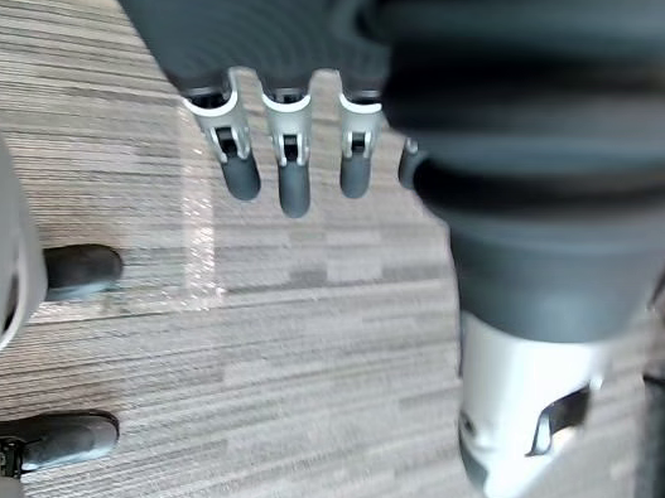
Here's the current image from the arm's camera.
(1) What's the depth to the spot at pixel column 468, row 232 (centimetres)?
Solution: 6.9 centimetres
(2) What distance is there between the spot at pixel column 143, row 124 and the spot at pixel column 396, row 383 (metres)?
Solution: 0.581 metres
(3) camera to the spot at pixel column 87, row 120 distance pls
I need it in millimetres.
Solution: 496 millimetres
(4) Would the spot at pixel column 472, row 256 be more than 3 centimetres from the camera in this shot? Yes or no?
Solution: Yes
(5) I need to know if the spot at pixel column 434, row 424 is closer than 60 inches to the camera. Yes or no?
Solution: Yes
